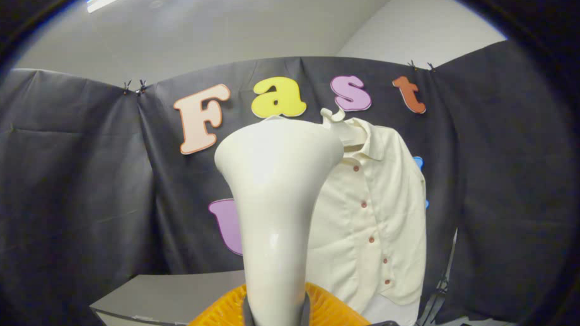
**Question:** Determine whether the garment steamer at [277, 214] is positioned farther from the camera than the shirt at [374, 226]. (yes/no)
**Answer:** No.

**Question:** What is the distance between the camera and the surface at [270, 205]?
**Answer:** 10.6cm.

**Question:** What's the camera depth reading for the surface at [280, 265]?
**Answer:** 9.4cm.

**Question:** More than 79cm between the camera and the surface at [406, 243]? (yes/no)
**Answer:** No.

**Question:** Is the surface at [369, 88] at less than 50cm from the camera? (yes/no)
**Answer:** No.

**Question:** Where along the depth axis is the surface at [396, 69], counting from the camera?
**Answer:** 103.7cm.

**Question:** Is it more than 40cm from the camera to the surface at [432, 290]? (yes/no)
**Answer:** Yes.

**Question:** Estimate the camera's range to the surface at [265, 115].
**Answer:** 83.7cm.

